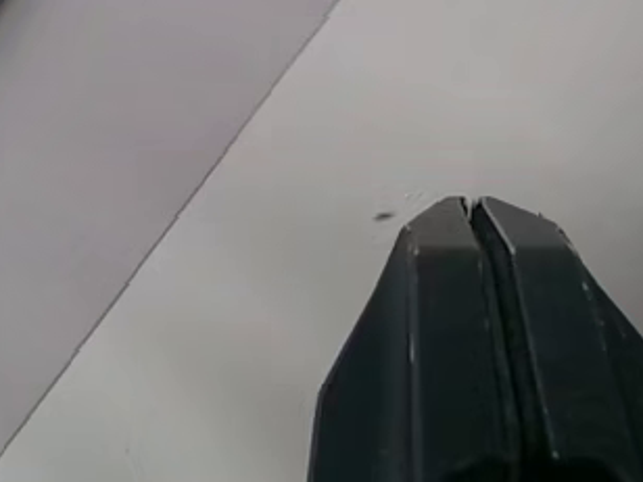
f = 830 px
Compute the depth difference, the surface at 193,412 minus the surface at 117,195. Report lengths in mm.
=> -44
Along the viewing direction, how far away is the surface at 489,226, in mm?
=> 82
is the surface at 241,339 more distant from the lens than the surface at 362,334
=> Yes
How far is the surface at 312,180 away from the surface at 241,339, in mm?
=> 39
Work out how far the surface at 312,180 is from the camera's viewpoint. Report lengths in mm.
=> 190
